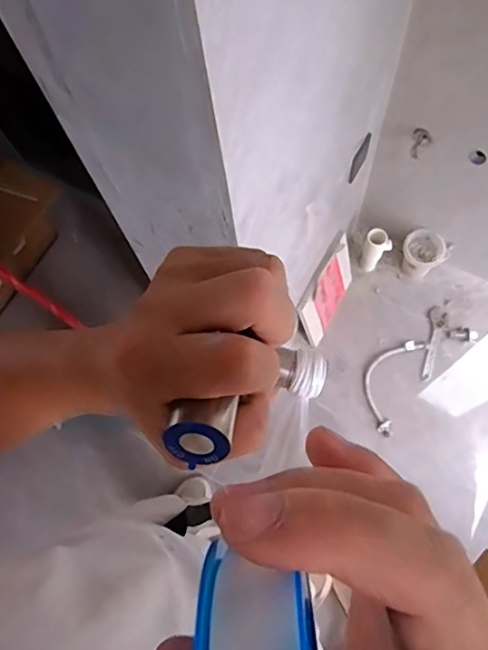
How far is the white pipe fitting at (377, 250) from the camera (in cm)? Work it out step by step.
Opposite edges: (387, 233), (358, 266)
Actual span ≈ 13.4 cm
Span in the image = √((387 − 358)² + (266 − 233)²) = 44 px
Focal length ≈ 520 px
Depth = focal length × actual span ÷ span in the image = 520 × 13.4 ÷ 44 = 158.4 cm
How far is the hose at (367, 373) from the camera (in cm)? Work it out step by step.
Opposite edges: (423, 340), (382, 436)
Actual span ≈ 31.8 cm
Span in the image = √((423 − 382)² + (436 − 340)²) = 104 px
Depth = focal length × actual span ÷ span in the image = 520 × 31.8 ÷ 104 = 159.0 cm
